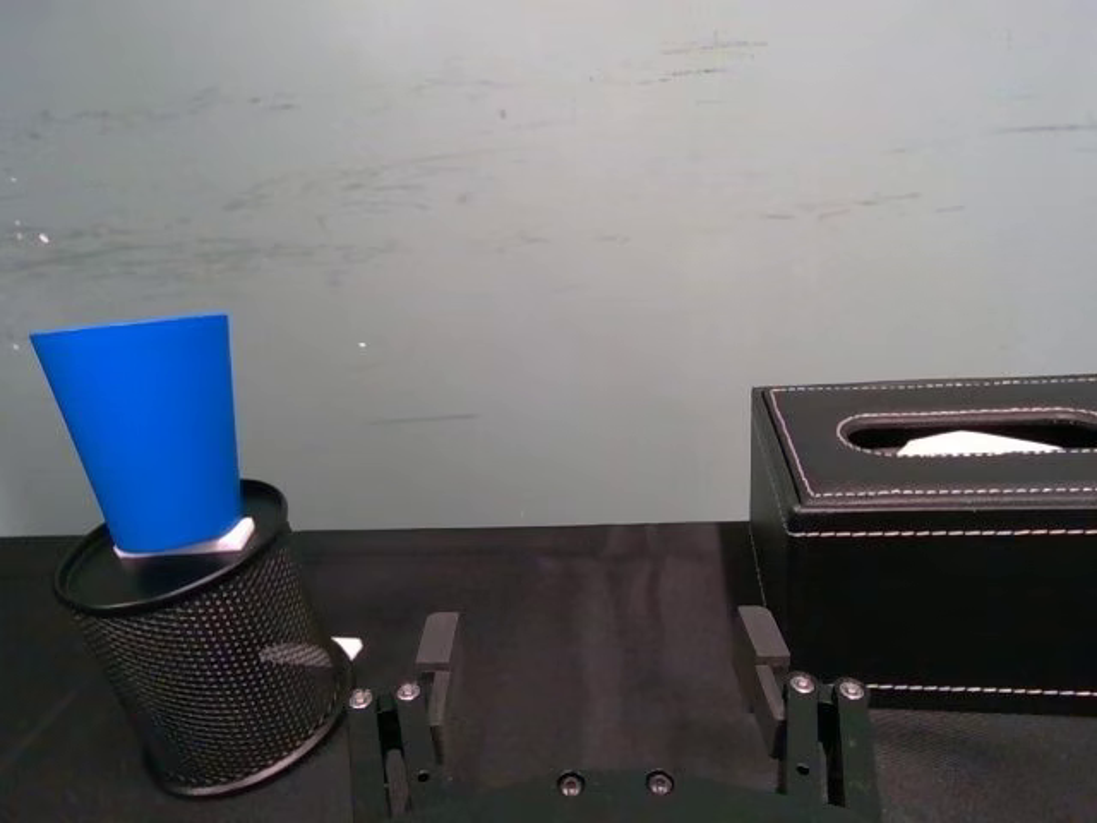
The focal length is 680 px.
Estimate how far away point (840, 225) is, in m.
0.622
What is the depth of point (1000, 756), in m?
0.250
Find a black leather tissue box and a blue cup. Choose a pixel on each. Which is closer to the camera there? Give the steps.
Black leather tissue box: at (931, 578), depth ≈ 24.8 cm
Blue cup: at (143, 390), depth ≈ 22.3 cm
Depths: 22.3 < 24.8
Answer: blue cup
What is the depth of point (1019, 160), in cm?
58.8
